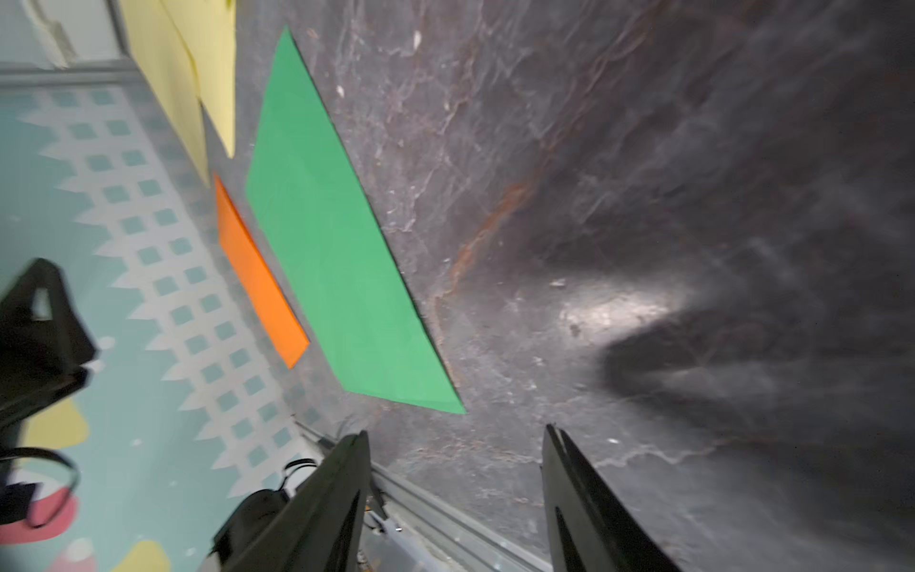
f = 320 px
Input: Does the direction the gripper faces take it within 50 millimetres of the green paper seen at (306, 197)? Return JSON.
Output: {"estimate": false}
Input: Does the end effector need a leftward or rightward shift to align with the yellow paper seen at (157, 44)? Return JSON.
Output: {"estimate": "left"}
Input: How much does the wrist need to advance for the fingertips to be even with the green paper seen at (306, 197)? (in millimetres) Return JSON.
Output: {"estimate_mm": 141}
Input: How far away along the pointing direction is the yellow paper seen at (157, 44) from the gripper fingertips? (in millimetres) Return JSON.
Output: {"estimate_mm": 305}
